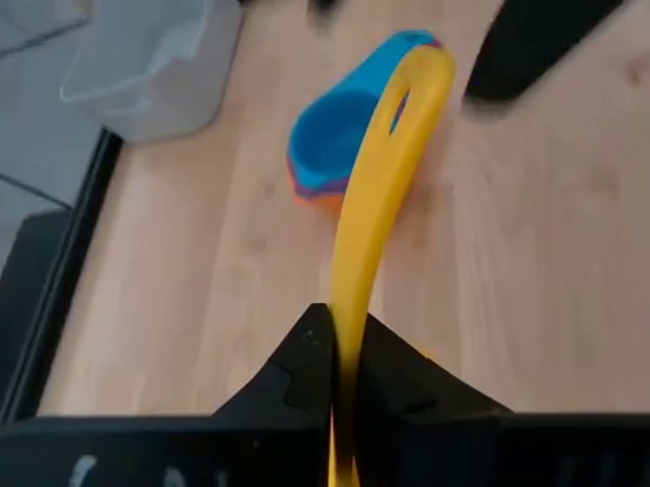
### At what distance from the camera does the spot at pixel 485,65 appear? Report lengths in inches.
2.9 inches.

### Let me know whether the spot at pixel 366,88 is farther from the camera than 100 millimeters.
Yes.

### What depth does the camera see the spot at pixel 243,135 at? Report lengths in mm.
406 millimeters.

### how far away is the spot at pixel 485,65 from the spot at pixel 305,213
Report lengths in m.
0.273 meters.

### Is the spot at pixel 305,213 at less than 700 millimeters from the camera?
Yes.

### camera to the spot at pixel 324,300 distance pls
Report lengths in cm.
30.5 centimeters.

